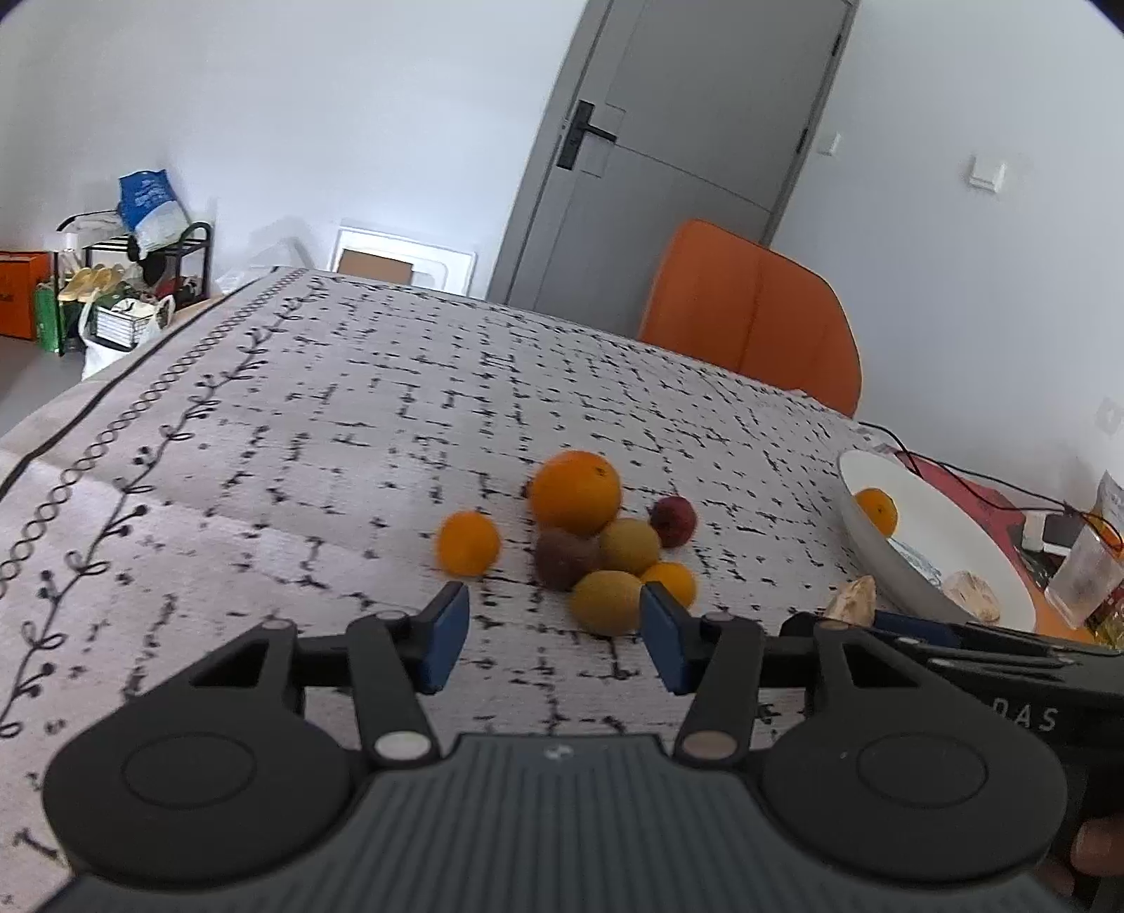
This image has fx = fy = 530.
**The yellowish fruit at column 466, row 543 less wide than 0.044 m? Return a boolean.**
True

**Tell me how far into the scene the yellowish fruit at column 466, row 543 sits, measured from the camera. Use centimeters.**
19.1

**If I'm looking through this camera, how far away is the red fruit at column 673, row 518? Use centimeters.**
24.9

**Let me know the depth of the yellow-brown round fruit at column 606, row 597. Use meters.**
0.187

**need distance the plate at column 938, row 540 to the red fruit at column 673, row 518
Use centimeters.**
29.2

